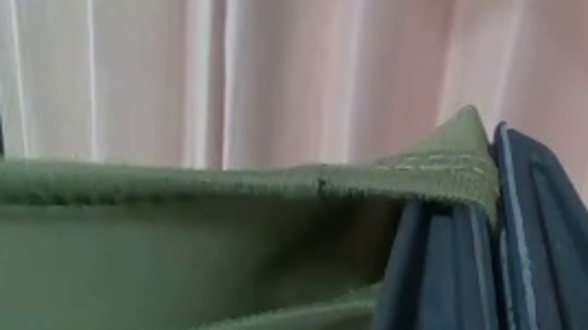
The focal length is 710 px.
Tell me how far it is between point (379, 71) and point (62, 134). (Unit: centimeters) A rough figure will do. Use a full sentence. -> Point (379, 71) and point (62, 134) are 50 cm apart.
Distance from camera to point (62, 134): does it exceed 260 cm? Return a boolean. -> False
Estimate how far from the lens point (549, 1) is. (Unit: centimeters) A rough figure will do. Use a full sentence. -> From where the picture was taken, point (549, 1) is about 68 cm away.
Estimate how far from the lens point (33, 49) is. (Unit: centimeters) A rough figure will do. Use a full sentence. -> The camera sees point (33, 49) at a depth of 102 cm.
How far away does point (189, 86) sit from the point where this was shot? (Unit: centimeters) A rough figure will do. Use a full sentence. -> Relative to the camera, point (189, 86) sits at a depth of 94 cm.
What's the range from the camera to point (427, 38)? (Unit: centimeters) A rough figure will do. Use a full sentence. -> From the viewpoint of this photo, point (427, 38) is 75 cm away.
